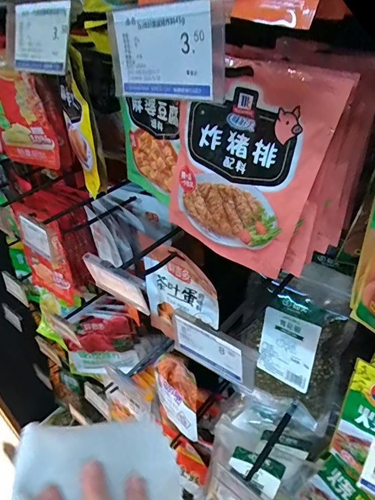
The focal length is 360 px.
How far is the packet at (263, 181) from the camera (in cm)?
28.6
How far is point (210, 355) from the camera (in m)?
0.291
